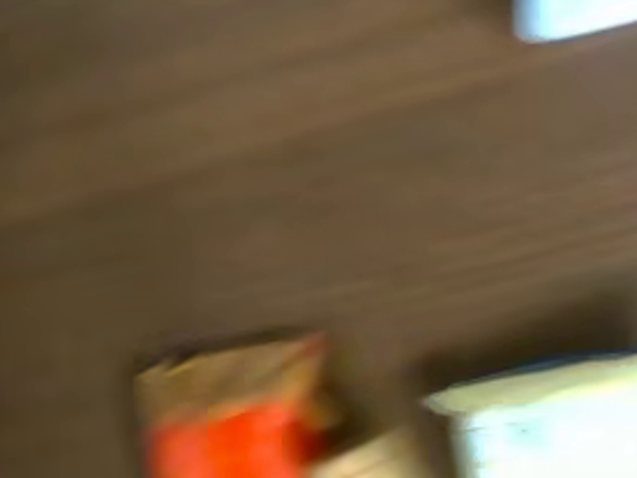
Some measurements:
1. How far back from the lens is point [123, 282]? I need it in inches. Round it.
16 inches
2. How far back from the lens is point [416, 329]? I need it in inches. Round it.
15 inches
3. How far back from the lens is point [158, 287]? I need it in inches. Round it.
16 inches
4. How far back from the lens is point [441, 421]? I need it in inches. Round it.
14 inches
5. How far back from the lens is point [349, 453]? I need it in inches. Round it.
13 inches
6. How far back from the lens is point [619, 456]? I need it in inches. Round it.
12 inches
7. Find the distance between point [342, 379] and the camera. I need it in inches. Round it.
15 inches
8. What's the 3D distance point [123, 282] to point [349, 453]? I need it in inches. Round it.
6 inches
